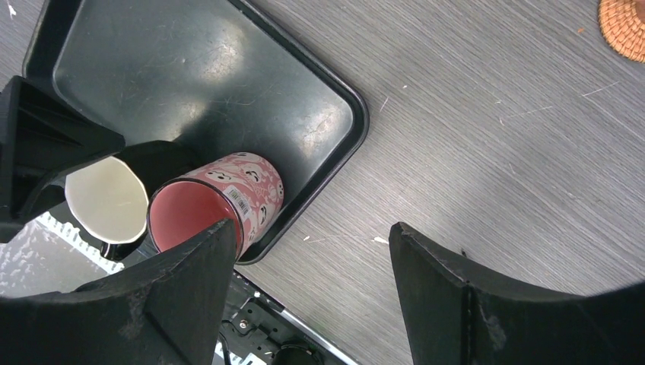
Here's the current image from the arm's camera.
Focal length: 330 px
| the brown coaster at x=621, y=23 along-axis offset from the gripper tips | 189 mm |
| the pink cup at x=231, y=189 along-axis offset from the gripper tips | 84 mm |
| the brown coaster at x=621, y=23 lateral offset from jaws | right: 250 mm |
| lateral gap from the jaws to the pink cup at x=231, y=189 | left: 66 mm |
